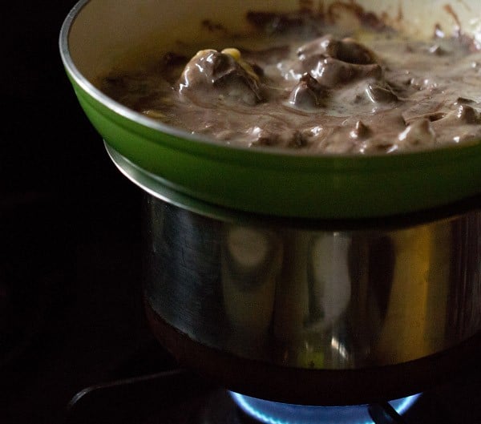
[INFO] estimated depth of the chocolate chunk at (218, 79): 0.531 m
[INFO] the chocolate chunk at (218, 79) span: 0.037 m
